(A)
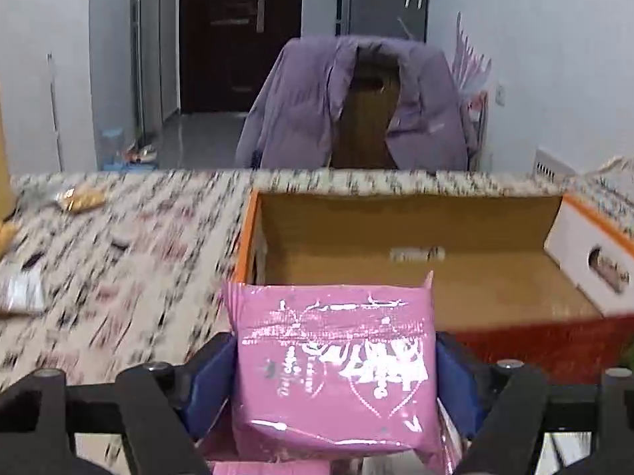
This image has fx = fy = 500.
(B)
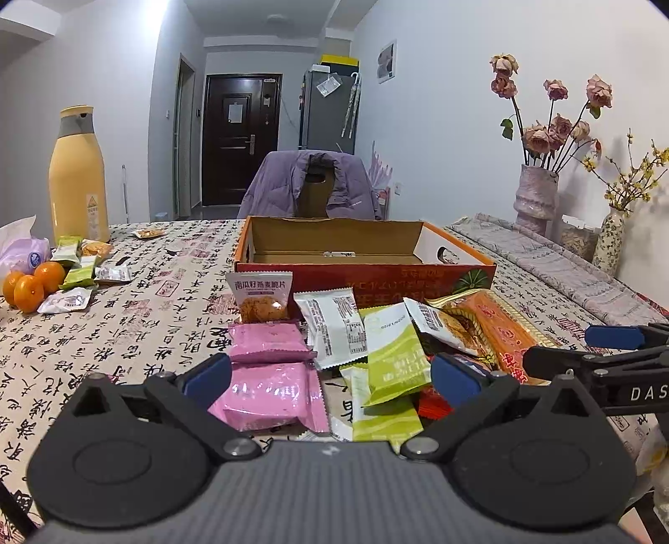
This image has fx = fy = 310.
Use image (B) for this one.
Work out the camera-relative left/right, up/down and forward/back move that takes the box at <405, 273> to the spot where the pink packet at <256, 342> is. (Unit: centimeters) 14.6 centimeters to the left, then 6.0 centimeters down, then 9.4 centimeters back
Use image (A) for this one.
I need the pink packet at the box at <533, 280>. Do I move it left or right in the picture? right
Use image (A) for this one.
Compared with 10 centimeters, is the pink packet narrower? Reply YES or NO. YES
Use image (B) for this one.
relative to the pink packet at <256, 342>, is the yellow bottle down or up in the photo up
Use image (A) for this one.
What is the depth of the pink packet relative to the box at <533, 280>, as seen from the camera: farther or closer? closer
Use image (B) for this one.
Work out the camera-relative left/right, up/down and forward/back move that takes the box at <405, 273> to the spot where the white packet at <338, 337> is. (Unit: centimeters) 7.7 centimeters to the left, then 5.8 centimeters down, then 7.2 centimeters back
